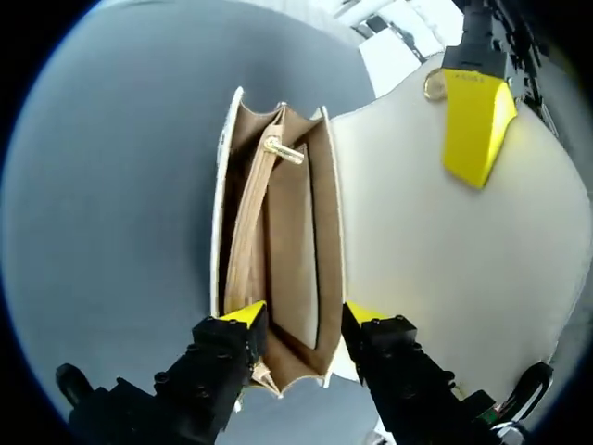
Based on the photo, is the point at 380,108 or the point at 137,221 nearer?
the point at 380,108

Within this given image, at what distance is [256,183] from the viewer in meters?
0.096

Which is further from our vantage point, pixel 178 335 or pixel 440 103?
pixel 178 335

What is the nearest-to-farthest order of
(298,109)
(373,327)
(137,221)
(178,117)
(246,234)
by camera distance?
(373,327) → (246,234) → (137,221) → (178,117) → (298,109)

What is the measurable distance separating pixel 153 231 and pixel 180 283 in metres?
0.057

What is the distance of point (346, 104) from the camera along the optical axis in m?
0.331

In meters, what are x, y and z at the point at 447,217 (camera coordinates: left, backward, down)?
(-0.059, -0.067, -0.005)

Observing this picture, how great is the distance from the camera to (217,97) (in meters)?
0.185

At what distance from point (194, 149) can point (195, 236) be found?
9.2 centimetres

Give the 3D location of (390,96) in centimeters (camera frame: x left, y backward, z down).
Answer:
(-5.1, -9.1, -8.1)

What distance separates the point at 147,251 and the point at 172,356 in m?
0.113

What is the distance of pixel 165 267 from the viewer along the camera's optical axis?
0.494 feet

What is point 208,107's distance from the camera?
0.179 meters

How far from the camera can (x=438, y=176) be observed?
0.229ft

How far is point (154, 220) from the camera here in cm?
14.6

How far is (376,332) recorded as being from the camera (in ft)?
0.238

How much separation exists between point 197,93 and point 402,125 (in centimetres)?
23.0

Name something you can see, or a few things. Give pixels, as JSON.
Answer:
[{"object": "thin pocket", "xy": [269, 232]}]
